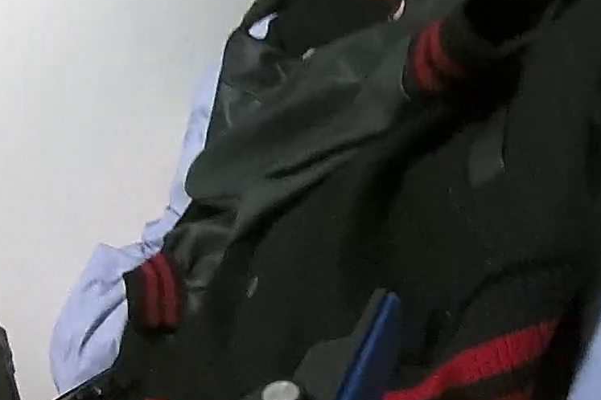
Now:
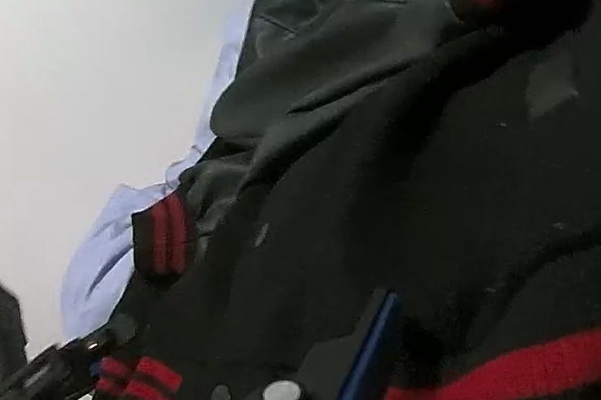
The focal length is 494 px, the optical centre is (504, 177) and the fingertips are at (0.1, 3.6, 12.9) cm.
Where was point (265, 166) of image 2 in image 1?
[249, 227]
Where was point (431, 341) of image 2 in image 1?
[407, 355]
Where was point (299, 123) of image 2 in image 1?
[277, 188]
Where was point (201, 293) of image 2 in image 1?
[199, 341]
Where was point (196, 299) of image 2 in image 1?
[194, 347]
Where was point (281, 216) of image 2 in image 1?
[269, 269]
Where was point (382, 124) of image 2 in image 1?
[347, 193]
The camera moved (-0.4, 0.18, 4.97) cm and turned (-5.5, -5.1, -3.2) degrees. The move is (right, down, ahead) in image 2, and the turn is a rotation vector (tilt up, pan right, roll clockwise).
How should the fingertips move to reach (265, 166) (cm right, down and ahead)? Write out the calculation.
Match in image 1: (249, 227)
Lens distortion: too large to triangulate
Estimated depth ≈ 28.6 cm
Right of the camera ≈ -15.1 cm
Down from the camera ≈ -0.7 cm
Offset = (right, down, depth) − fingertips = (-15.1, -0.7, 28.6) − (0.1, 3.6, 12.9) = (-15.2, -4.3, 15.7) cm
If I closed now, would that point be between the fingertips? no
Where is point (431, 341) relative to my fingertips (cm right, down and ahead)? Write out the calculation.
Match in image 1: (407, 355)
Lens distortion: too large to triangulate
Estimated depth ≈ 12.7 cm
Right of the camera ≈ -2.0 cm
Down from the camera ≈ 4.4 cm
Offset = (right, down, depth) − fingertips = (-2.0, 4.4, 12.7) − (0.1, 3.6, 12.9) = (-2.1, 0.8, -0.2) cm
If I closed now, would that point be between the fingertips? maybe
